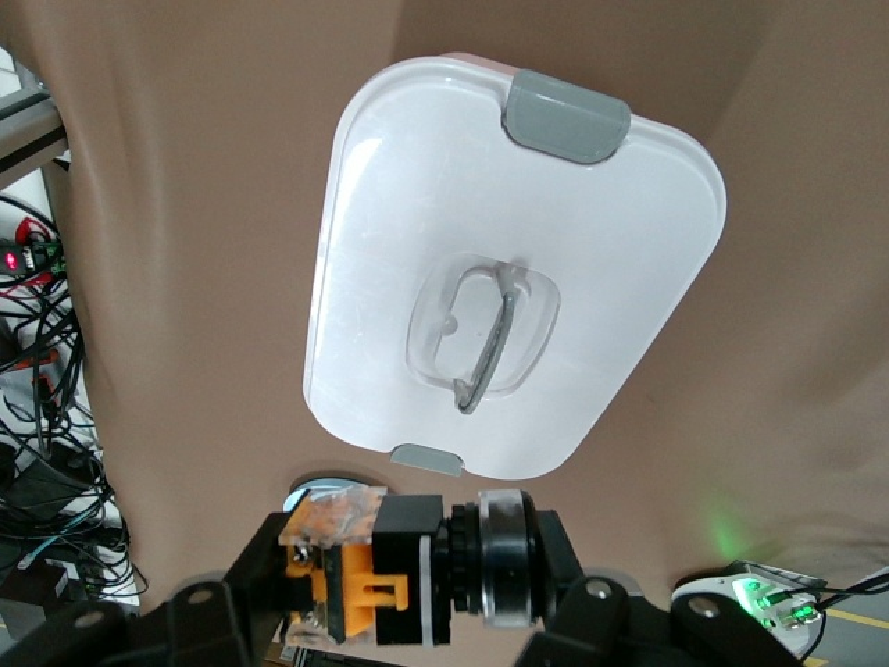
How wide is the white box, so I know how far to open the claw, in centimetres? 23.6 cm or so.
Distance between the white box at [391, 278] and the orange switch at [364, 573] please
Measure in centimetres. Around 24.4 cm.
What's the distance from my viewpoint to the white box, in centimetres? That's 35.6 cm.
